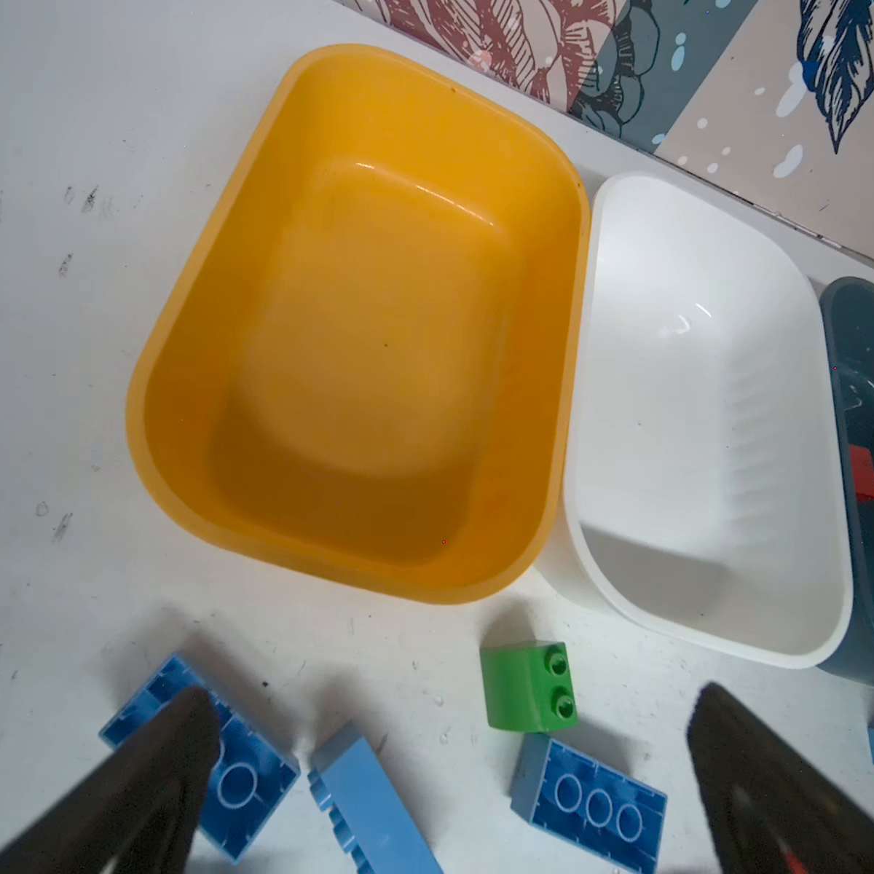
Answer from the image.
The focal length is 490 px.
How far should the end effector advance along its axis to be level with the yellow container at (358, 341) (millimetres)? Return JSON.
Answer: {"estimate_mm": 197}
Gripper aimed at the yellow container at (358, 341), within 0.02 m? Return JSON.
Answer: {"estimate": false}
